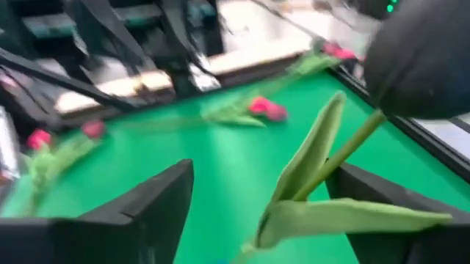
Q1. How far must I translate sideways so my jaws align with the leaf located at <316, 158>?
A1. Right by 22 mm

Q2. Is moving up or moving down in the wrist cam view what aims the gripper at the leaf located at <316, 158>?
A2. Up

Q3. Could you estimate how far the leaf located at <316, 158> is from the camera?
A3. Approx. 95 mm

